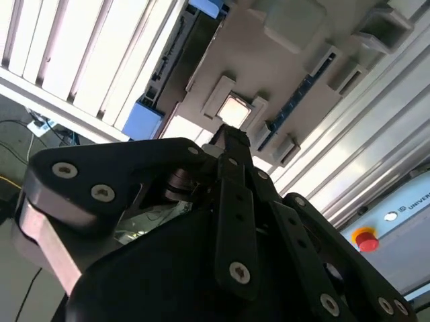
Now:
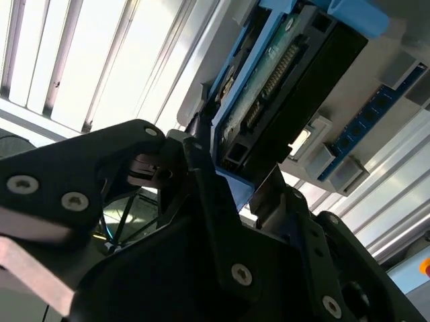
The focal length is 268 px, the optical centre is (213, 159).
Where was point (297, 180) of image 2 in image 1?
hidden
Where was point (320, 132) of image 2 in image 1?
[259, 110]
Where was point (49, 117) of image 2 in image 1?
[40, 87]
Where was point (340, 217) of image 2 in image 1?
[286, 190]
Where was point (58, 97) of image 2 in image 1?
[48, 70]
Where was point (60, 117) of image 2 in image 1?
[49, 87]
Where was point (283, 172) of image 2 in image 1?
hidden
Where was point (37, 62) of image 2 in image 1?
[33, 41]
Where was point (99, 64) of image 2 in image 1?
[83, 45]
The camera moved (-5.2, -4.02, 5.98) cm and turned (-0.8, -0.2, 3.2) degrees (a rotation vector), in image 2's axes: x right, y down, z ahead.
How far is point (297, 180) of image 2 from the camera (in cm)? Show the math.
In image 1: hidden, so can't triangulate
Depth by eye ≈ 31.5 cm
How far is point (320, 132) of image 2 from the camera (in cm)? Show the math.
In image 1: (259, 110)
Lens distortion: small
Corrected for the turn = (259, 110) rotated by (0.8, 0.2, -3.2) degrees = (257, 104)
Parallax in x = 257 - 320 = -63 px
Pixels from centre = 257 - 213 = 44 px
Depth = (focal length · move right - pixels from centre · move ahead) / parallax = (268 · (-5.2) - 44 · 5.98) / (-63) = (-1393.6 - 263.12) / (-63) = -1656.72 / (-63) = 26.3 cm
